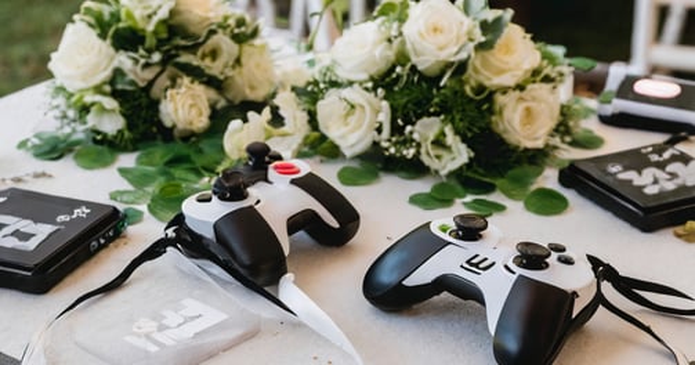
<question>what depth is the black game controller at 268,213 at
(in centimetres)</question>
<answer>92.4</answer>
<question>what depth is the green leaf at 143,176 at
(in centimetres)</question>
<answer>108.8</answer>
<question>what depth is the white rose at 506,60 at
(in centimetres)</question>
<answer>106.7</answer>
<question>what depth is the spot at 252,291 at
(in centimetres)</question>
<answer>90.7</answer>
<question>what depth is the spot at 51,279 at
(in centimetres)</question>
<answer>91.3</answer>
